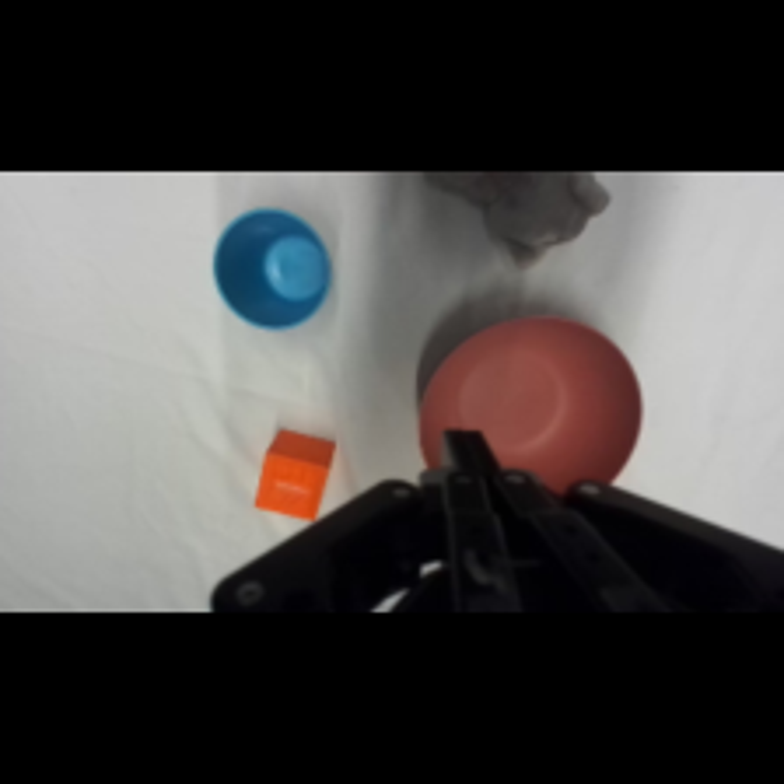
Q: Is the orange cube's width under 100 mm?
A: Yes
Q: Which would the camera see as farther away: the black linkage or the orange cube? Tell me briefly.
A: Farther: the orange cube
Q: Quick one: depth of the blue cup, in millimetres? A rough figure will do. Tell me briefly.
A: 357 mm.
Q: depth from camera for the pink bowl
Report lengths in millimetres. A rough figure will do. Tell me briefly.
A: 389 mm from the camera.
